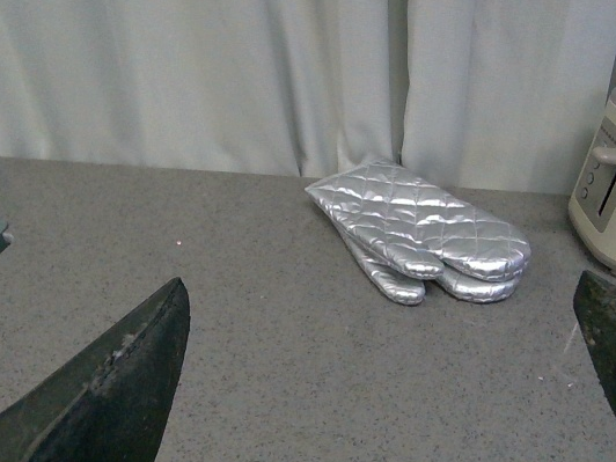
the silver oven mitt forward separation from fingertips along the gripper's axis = 37.0 cm
